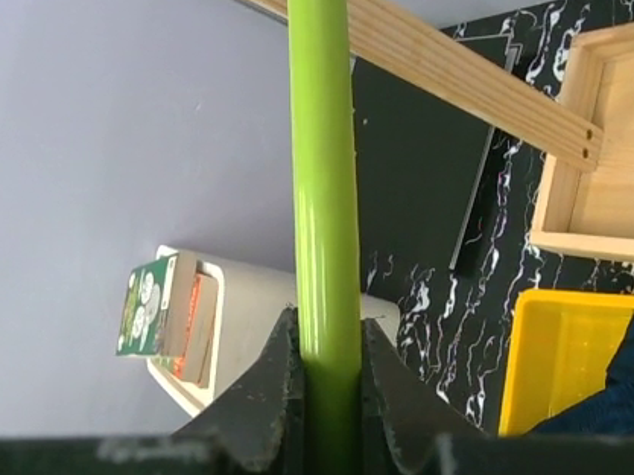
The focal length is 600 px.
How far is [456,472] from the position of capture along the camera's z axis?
39 millimetres

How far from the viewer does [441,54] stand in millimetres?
499

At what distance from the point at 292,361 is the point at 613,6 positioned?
720 mm

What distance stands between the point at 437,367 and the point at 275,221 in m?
0.396

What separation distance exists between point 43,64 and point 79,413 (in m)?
0.514

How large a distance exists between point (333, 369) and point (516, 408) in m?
0.547

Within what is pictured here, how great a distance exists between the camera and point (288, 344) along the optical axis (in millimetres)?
113

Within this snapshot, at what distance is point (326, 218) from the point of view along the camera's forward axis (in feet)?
0.361

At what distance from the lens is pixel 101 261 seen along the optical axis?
906 mm

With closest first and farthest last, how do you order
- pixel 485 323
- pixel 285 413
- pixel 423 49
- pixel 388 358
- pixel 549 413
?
pixel 285 413 → pixel 388 358 → pixel 423 49 → pixel 549 413 → pixel 485 323

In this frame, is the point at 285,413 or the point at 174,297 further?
the point at 174,297

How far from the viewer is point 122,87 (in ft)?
2.902

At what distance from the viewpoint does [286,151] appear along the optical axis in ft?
3.345

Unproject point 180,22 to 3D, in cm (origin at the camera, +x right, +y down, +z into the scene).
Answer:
(-20.6, -32.5, 90.6)

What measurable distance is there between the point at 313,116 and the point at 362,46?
1.215ft

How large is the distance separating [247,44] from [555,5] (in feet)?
1.541

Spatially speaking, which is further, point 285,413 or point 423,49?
point 423,49

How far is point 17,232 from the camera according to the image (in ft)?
2.785

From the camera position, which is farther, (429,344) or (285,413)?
(429,344)

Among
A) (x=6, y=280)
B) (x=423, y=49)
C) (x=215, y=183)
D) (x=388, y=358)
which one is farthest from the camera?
(x=215, y=183)

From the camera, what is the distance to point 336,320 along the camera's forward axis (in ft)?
0.357

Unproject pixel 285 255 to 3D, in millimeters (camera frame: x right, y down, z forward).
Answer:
(-55, 31, 1045)

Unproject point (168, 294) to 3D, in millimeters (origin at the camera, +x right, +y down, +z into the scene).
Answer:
(-184, 71, 746)
